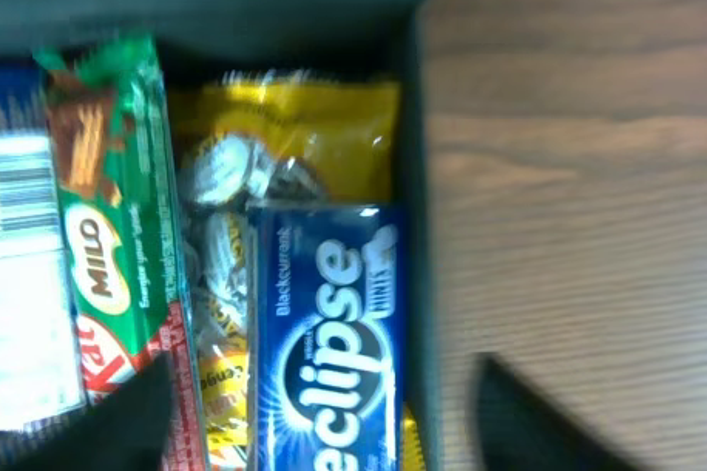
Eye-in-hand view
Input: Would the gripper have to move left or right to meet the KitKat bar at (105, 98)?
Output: Left
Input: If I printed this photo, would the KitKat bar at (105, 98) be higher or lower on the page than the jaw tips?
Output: Higher
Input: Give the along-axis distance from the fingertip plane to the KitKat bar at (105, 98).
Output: 5.1 cm
